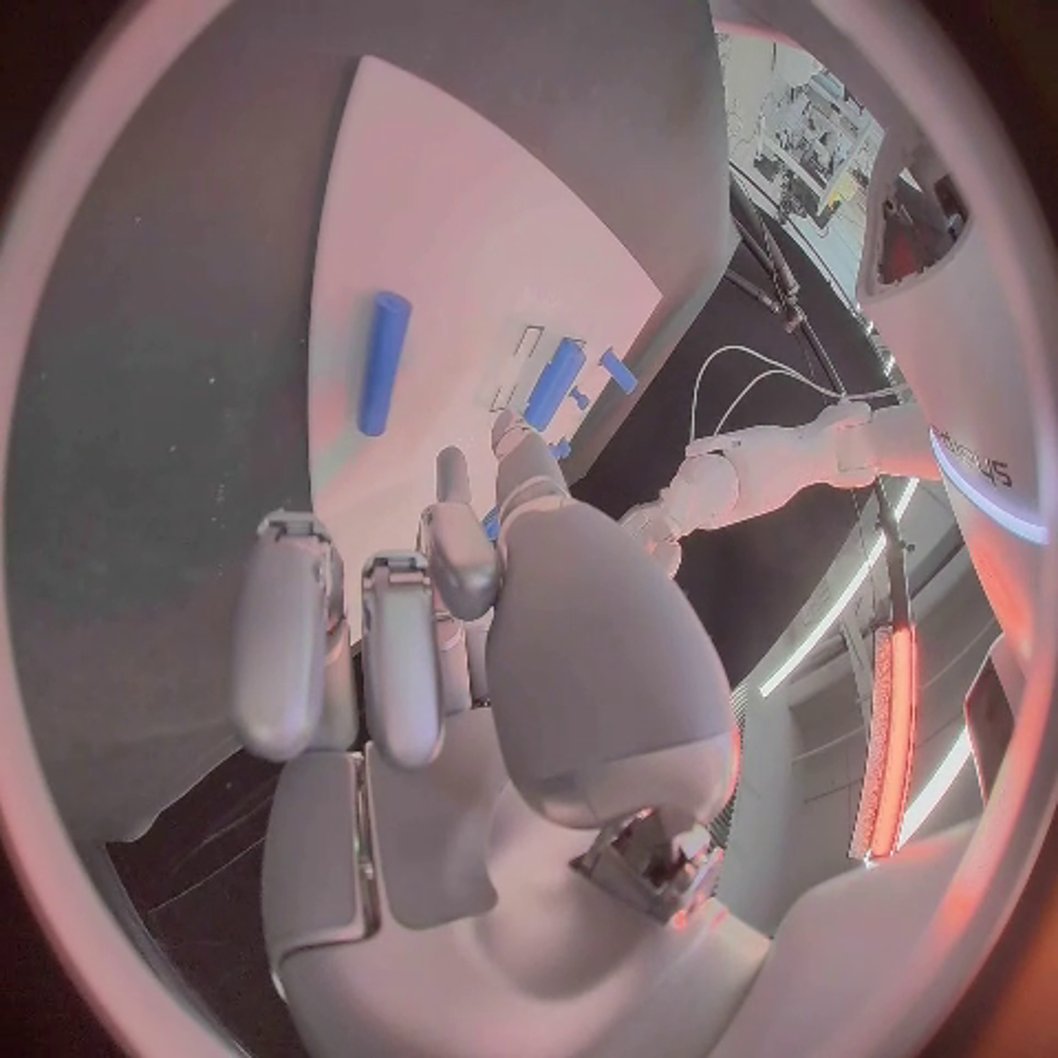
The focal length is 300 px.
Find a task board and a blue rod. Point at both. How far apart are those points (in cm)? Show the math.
Task board: at (463, 245), depth ≈ 10.3 cm
Blue rod: at (386, 364), depth ≈ 10.4 cm
Difference in the image plane ≈ 5.2 cm
Depth difference = 10.4 − 10.3 = 0.1 cm
Straight-line distance = √(difference in the image plane² + depth difference²) = √(5.2² + 0.1²) = 5.2 cm
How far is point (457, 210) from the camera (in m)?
0.089
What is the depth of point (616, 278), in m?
0.209
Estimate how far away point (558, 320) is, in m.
0.194
